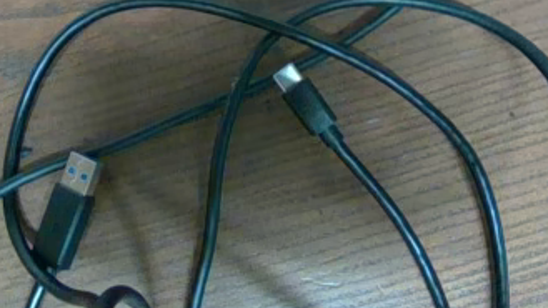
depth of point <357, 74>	0.202 m
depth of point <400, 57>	0.204 m
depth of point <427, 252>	0.194 m
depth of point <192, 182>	0.193 m
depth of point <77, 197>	0.177 m
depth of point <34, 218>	0.189 m
